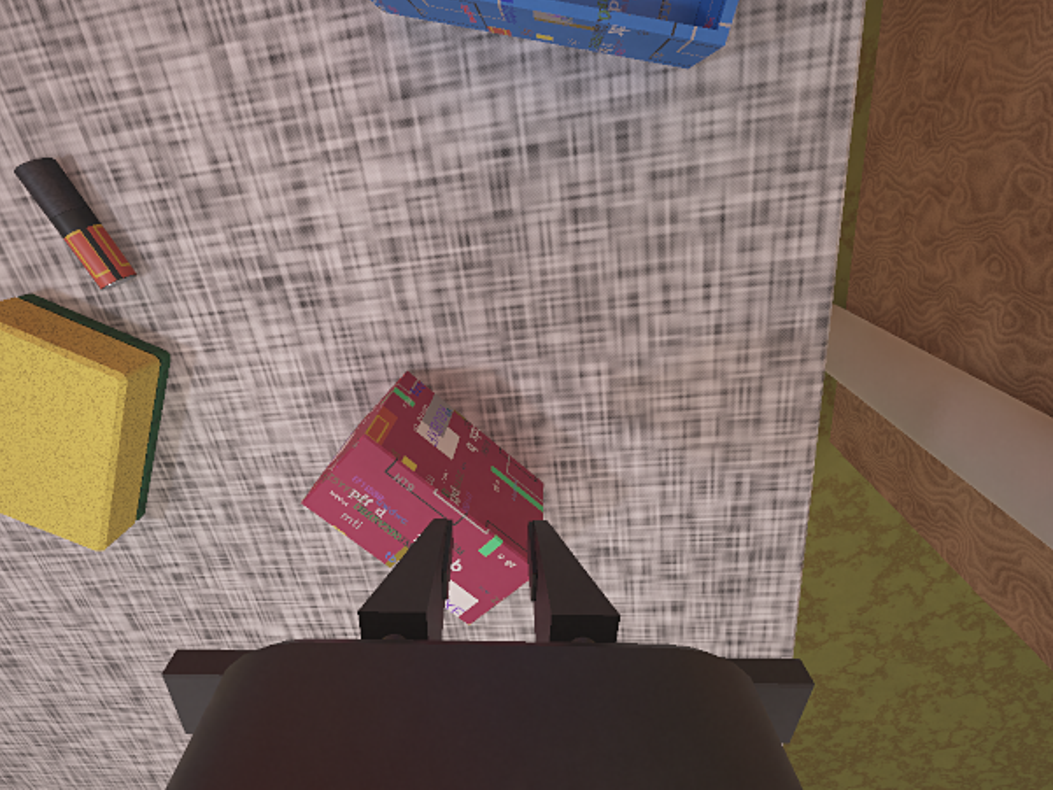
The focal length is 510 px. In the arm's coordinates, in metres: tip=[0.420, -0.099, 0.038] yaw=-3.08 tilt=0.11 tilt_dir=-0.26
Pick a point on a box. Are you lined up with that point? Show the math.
Box: pixel (426, 482)
Going straight down, the gripper lands at: (511, 400)
Gap right in the image ≈ -0.025 m
Gap up in the image ≈ -0.005 m
Image right, in the arm's axes = (cos(yaw), sin(yaw)) = (cos(-3.08), sin(-3.08)) = (-0.998, -0.062)
Image up, in the arm's axes = (-sin(yaw), cos(yaw)) = (0.062, -0.998)
Move = gap right × image right + gap up × image up = -0.025 × (-0.998, -0.062) + (-0.005) × (0.062, -0.998) = (0.025, 0.007) m
Goal = tip + move = (0.420, -0.099) + (0.025, 0.007) = (0.445, -0.092) m
Length of the move = √(0.025² + 0.007²) = 0.026 m
Lined up (within 0.02 m)? 0.026 ≥ 0.02, so no
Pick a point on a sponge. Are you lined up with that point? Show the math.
Sponge: pixel (60, 417)
Going straight down, the gripper lands at: (511, 400)
Gap right in the image ≈ -0.189 m
Gap up in the image ≈ -0.005 m
Image right, in the arm's axes = (cos(yaw), sin(yaw)) = (cos(-3.08), sin(-3.08)) = (-0.998, -0.062)
Image up, in the arm's axes = (-sin(yaw), cos(yaw)) = (0.062, -0.998)
Move = gap right × image right + gap up × image up = -0.189 × (-0.998, -0.062) + (-0.005) × (0.062, -0.998) = (0.188, 0.017) m
Goal = tip + move = (0.420, -0.099) + (0.188, 0.017) = (0.608, -0.082) m
Length of the move = √(0.188² + 0.017²) = 0.189 m
Lined up (within 0.02 m)? 0.189 ≥ 0.02, so no
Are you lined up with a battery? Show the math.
Battery: pixel (76, 221)
Going straight down, the gripper lands at: (511, 400)
Gap right in the image ≈ -0.171 m
Gap up in the image ≈ 0.074 m
Image right, in the arm's axes = (cos(yaw), sin(yaw)) = (cos(-3.08), sin(-3.08)) = (-0.998, -0.062)
Image up, in the arm's axes = (-sin(yaw), cos(yaw)) = (0.062, -0.998)
Move = gap right × image right + gap up × image up = -0.171 × (-0.998, -0.062) + 0.074 × (0.062, -0.998) = (0.175, -0.063) m
Goal = tip + move = (0.420, -0.099) + (0.175, -0.063) = (0.595, -0.162) m
Length of the move = √(0.175² + (-0.063)²) = 0.186 m
Lined up (within 0.02 m)? 0.186 ≥ 0.02, so no
